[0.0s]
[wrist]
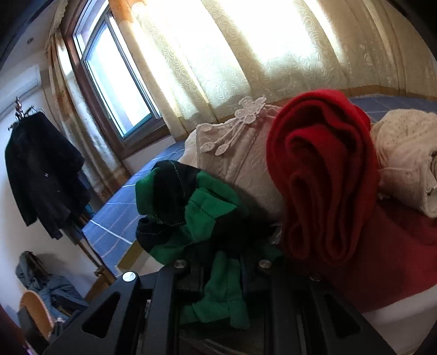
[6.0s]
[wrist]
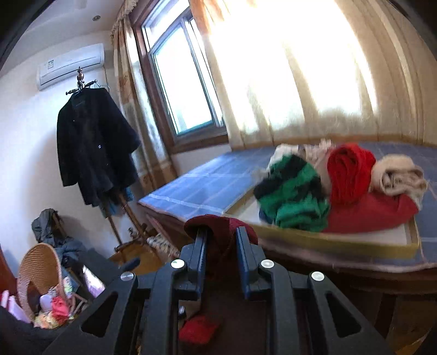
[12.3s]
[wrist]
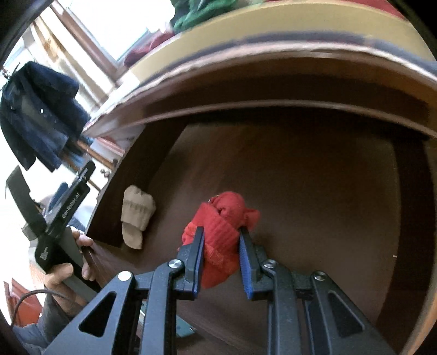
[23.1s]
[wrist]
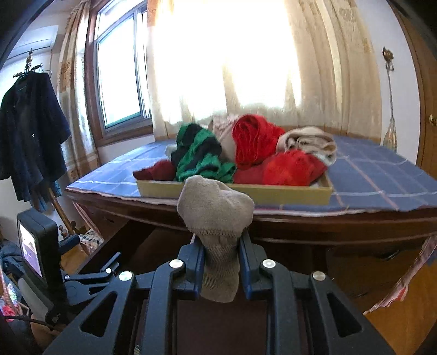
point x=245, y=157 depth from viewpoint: 10.3 inches
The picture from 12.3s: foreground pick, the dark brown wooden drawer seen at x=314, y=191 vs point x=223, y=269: point x=223, y=269
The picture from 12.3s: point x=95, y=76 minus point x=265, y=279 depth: 29.6 inches
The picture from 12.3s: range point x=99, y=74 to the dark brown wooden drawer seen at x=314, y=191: 61.0 inches
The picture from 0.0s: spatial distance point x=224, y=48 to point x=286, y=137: 20.8 inches
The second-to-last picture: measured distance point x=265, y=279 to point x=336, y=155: 7.2 inches
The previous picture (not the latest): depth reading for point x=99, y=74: 33.1 inches
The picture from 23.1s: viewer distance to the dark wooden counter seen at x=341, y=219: 6.7 inches
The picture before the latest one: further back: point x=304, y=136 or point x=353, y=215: point x=304, y=136
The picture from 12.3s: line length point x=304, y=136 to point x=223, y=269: 8.0 inches
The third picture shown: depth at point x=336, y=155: 6.8 inches
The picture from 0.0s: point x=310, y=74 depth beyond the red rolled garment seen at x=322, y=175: 11.5 inches
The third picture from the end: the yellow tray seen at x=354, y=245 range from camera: 5.4 inches
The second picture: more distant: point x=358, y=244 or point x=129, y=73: point x=129, y=73
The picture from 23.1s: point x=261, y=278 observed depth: 2.7 inches
